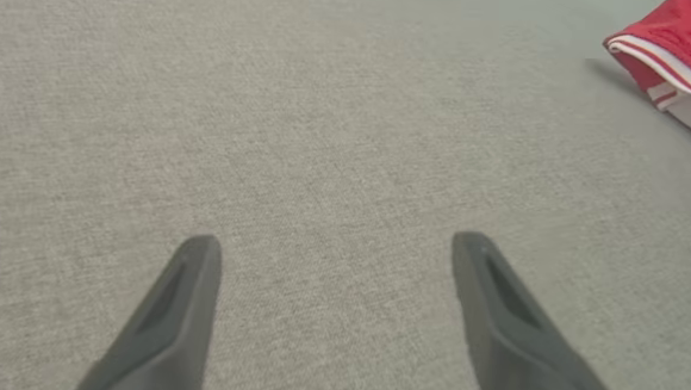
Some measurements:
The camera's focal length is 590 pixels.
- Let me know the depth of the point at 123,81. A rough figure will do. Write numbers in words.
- two hundred twenty-one millimetres
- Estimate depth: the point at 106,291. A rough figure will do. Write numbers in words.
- one hundred fifty-six millimetres
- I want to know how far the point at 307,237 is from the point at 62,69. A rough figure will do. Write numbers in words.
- one hundred thirteen millimetres
